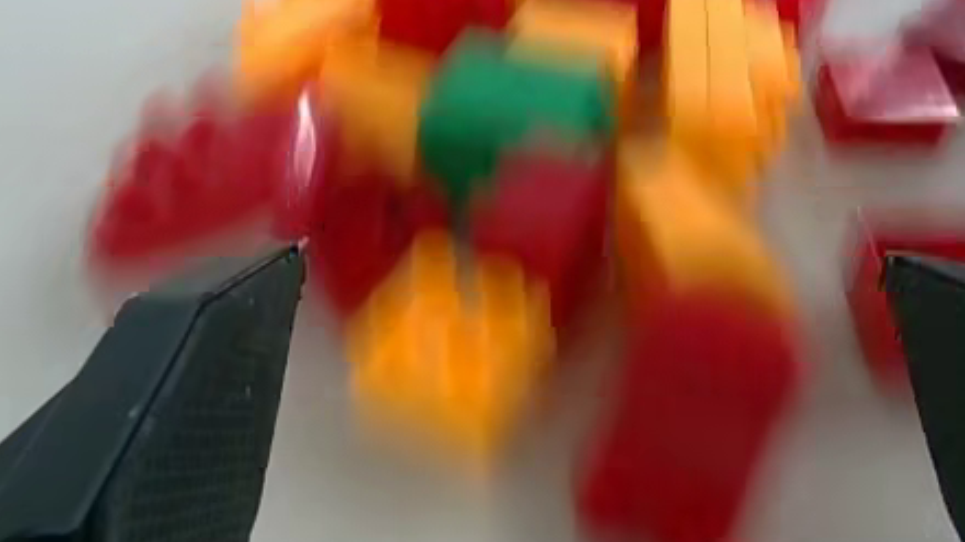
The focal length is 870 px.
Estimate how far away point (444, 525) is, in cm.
15.1
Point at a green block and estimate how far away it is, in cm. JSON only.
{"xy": [487, 102], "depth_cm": 19.4}
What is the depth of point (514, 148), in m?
0.19
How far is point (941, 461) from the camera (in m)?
0.09
